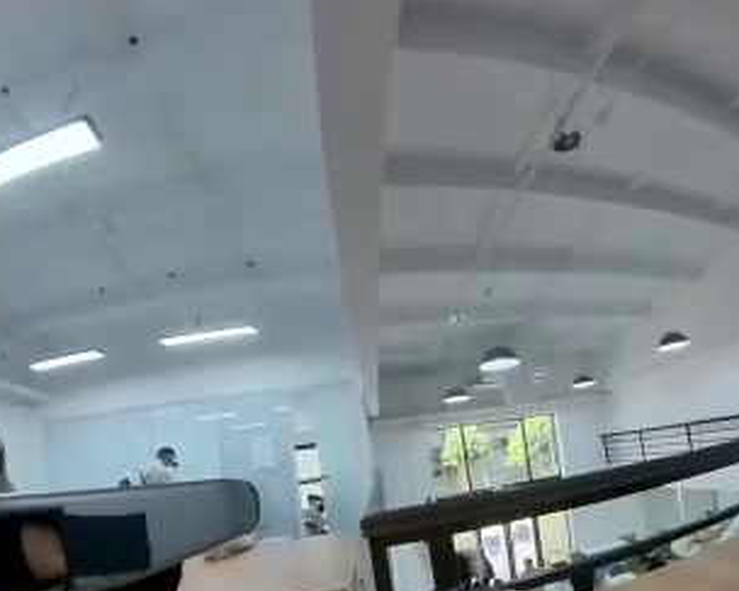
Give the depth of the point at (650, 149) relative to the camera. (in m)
Approximately 2.51 m

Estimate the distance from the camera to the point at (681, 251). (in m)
Approximately 3.50 m

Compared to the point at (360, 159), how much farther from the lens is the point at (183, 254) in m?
Approximately 2.25 m

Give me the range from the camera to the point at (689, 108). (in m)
Approximately 2.02 m

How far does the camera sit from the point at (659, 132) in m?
Approximately 2.35 m

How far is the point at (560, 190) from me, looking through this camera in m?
Approximately 2.96 m

